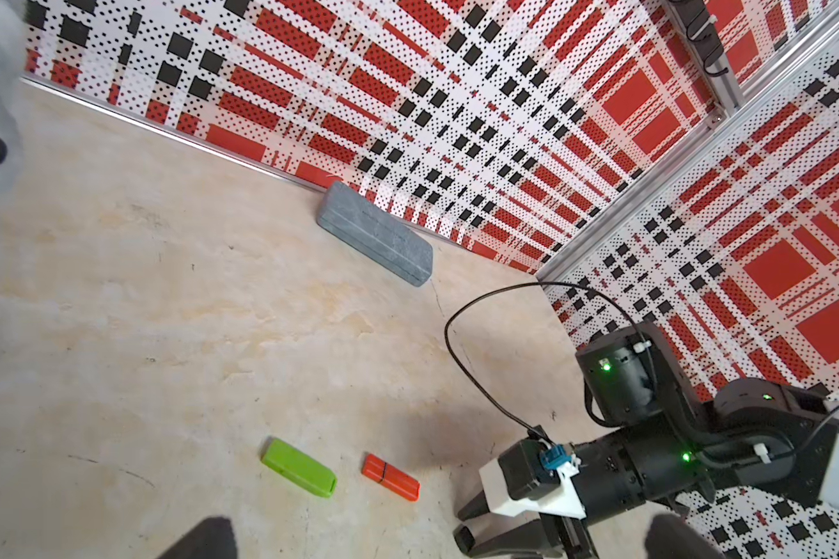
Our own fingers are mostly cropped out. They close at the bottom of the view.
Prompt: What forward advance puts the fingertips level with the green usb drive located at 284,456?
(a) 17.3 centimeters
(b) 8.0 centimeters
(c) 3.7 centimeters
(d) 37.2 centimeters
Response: (a)

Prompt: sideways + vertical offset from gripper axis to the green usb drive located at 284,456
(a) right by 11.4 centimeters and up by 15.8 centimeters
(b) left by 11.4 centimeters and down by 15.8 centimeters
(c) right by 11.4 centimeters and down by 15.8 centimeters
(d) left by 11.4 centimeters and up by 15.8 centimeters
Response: (b)

